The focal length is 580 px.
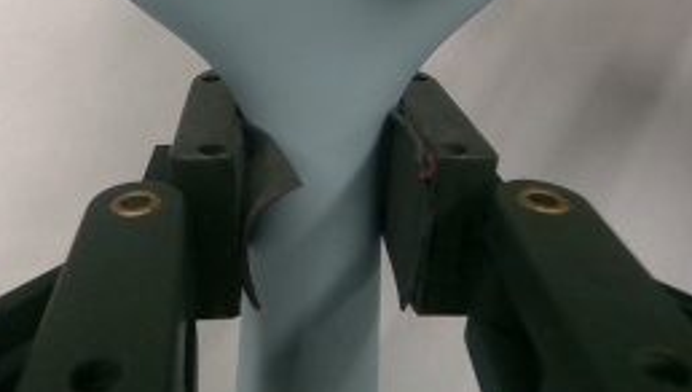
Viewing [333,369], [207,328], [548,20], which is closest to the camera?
[333,369]

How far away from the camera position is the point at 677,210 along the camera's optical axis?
18.5cm

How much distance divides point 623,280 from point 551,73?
5.54 inches

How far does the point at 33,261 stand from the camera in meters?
0.156

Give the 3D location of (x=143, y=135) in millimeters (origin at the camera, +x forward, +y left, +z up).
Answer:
(170, 62, 18)

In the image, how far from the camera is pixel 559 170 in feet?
0.604

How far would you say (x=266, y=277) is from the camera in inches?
3.70

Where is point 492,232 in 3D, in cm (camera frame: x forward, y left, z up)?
(8.0, -1.9, -0.5)

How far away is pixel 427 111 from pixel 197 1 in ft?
0.134

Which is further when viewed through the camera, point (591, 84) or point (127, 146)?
point (591, 84)

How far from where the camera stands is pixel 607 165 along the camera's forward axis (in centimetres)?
18.7

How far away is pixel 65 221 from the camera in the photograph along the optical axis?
16.0 centimetres

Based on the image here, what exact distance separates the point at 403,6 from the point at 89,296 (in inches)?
2.14

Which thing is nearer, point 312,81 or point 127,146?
point 312,81

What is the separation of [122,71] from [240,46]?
111 millimetres

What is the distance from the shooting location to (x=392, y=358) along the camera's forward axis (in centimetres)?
16.2

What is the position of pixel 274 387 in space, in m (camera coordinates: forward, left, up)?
(0.094, 0.012, -0.030)

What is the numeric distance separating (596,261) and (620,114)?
140 mm

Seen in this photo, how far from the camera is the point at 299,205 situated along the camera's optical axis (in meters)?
0.094

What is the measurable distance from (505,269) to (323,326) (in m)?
0.033

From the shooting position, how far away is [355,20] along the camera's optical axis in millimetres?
79

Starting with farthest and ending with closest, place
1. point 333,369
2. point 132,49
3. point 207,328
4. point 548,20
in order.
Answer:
point 548,20, point 132,49, point 207,328, point 333,369

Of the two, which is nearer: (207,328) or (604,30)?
(207,328)
